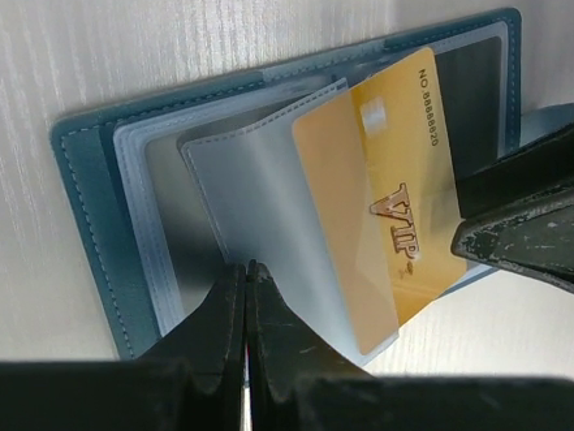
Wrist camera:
need to line the fingers up with the gold card located at (397, 104), which way, left or right?
A. right
B. left
A

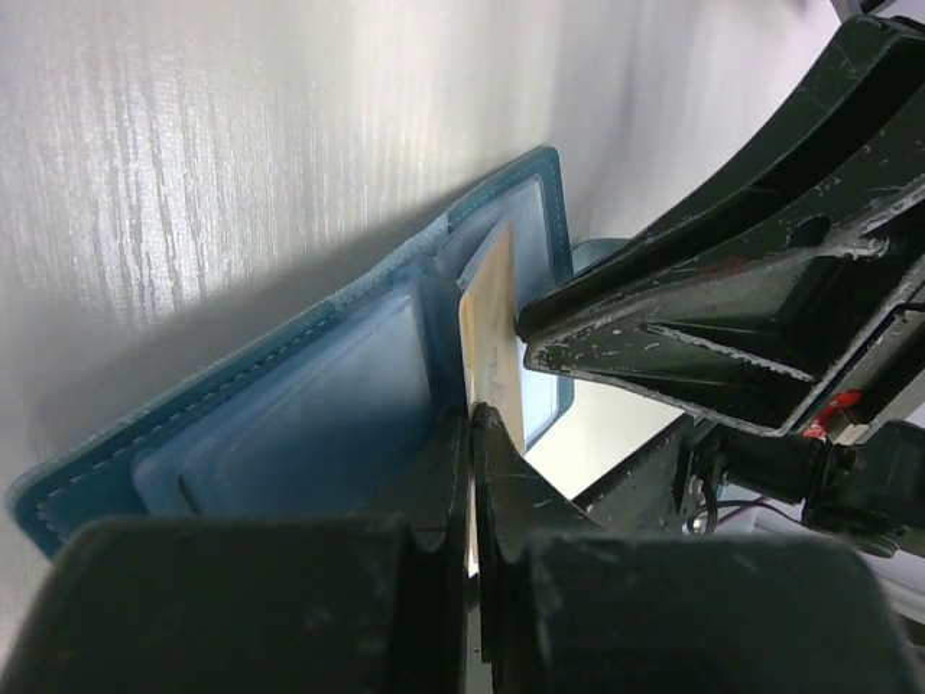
need to line the fingers up with the card holder located at (297, 425), which way, left or right?
A. right
B. left
B

